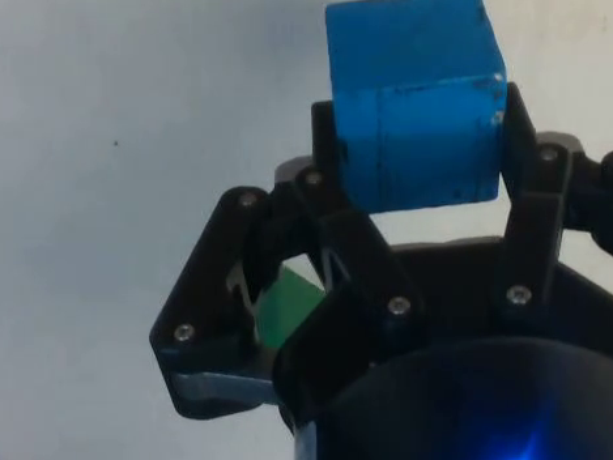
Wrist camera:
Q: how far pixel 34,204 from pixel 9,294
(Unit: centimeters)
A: Approximately 8 centimeters.
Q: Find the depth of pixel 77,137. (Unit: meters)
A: Approximately 0.40 meters.
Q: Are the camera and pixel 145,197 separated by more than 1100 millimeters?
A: No.
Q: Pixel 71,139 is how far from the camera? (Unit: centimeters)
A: Approximately 40 centimeters.
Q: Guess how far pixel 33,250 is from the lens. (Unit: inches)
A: Approximately 18 inches.
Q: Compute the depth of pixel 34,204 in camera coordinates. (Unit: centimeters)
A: Approximately 43 centimeters.
